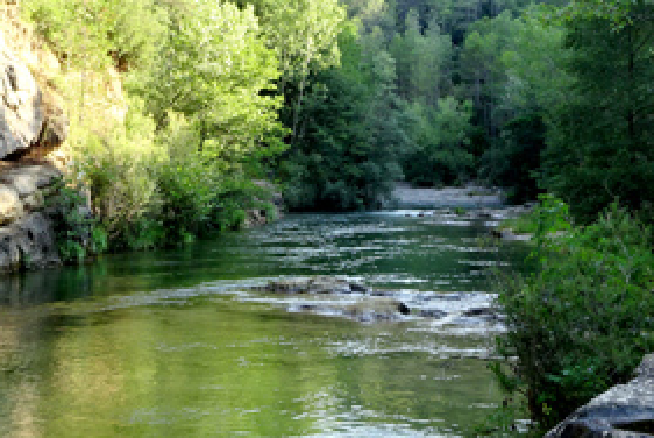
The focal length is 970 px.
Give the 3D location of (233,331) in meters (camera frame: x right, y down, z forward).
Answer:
(-1.57, 1.90, 16.07)

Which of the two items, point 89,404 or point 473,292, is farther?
point 473,292

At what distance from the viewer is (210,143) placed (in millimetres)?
40927

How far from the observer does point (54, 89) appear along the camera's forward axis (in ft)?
97.6

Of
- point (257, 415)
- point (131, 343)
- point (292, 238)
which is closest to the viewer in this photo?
point (257, 415)

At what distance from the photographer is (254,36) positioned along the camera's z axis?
162 feet

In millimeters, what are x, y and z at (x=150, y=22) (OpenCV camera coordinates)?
(-7213, -7931, 39443)

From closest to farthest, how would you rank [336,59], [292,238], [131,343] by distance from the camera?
[131,343]
[292,238]
[336,59]

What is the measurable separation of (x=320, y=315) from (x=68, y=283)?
7.84 metres

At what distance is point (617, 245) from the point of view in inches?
362

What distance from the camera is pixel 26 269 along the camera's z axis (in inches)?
1017

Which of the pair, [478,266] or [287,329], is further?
[478,266]

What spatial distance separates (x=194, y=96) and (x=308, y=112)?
65.9 feet

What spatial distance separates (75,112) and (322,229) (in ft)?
47.9

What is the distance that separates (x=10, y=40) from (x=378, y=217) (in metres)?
27.8

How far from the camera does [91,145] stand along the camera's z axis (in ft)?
98.4

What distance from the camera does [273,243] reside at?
114ft

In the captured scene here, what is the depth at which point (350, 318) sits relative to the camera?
1781 cm

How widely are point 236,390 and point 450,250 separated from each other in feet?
68.0

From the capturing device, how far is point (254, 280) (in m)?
22.9

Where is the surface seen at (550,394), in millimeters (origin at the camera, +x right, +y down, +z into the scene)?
(1872, 1489, 8223)

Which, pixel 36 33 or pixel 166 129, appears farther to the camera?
pixel 166 129

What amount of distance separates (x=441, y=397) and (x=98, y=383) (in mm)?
4347
